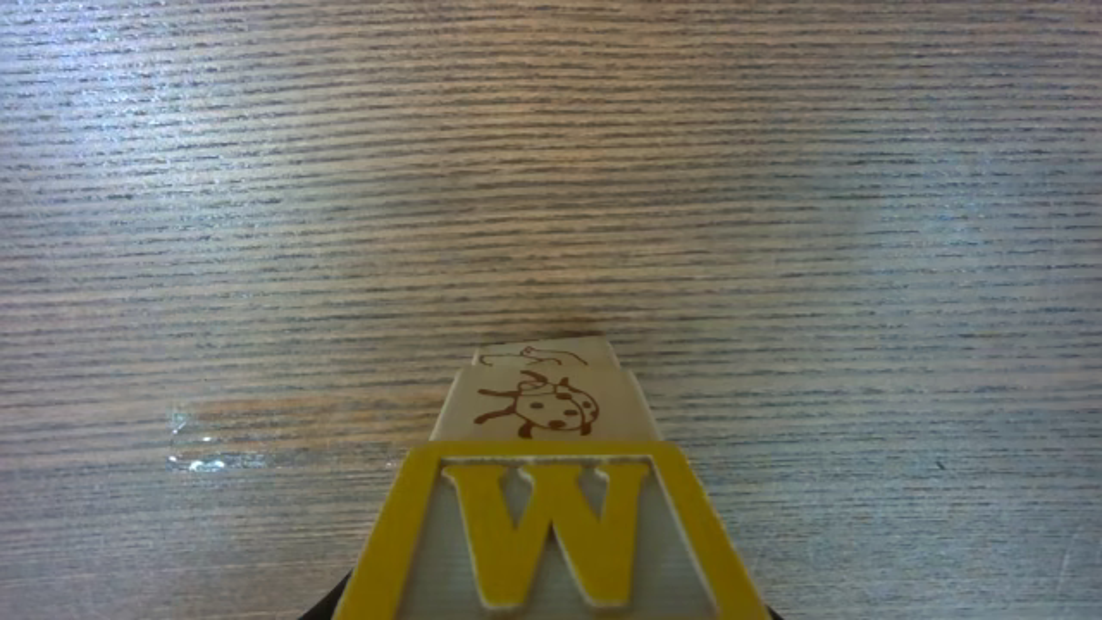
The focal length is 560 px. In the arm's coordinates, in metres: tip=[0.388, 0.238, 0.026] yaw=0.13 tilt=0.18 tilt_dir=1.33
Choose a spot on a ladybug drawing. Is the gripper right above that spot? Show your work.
Ladybug drawing: pixel (553, 405)
Spot straight below the gripper: (535, 419)
Offset right in the picture ≈ 0.002 m
Offset up in the picture ≈ 0.020 m
Picture right, in the arm's axes = (cos(yaw), sin(yaw)) = (cos(0.13), sin(0.13)) = (0.992, 0.130)
Picture up, in the arm's axes = (-sin(yaw), cos(yaw)) = (-0.130, 0.992)
Move = offset right × picture right + offset up × picture up = 0.002 × (0.992, 0.130) + 0.020 × (-0.130, 0.992) = (-0.001, 0.020) m
Target = tip + move = (0.388, 0.238) + (-0.001, 0.020) = (0.387, 0.258) m
Length of the move = √((-0.001)² + 0.020²) = 0.02002 m
Lined up (within 0.02 m)? 0.02002 ≥ 0.02, so no
